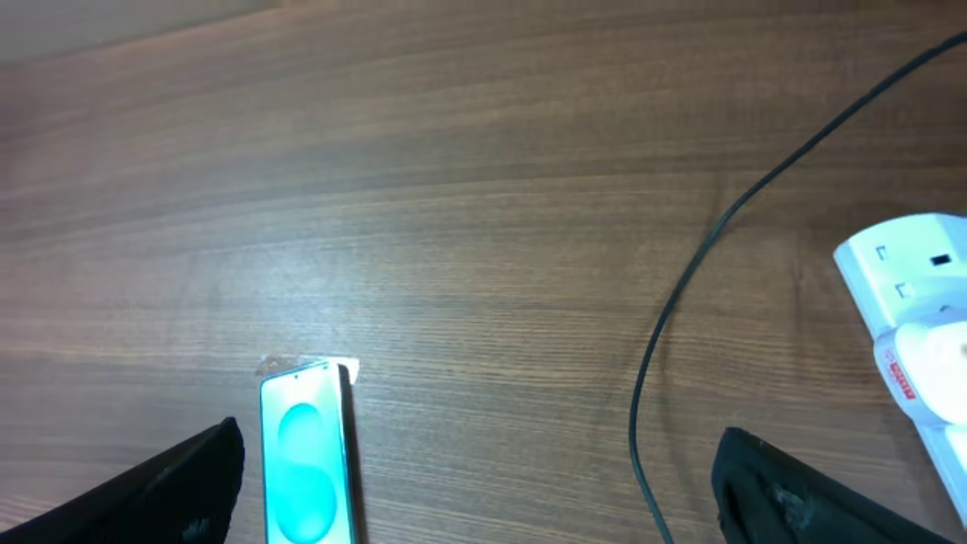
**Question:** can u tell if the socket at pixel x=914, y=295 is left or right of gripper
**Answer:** Right

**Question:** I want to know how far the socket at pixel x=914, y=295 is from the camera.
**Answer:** 9.9 inches

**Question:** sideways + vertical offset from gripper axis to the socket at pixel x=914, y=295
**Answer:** Right: 8.9 inches, down: 1.8 inches

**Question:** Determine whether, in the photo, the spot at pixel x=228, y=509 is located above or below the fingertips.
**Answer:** Below

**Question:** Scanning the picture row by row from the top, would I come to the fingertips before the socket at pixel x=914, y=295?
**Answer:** No

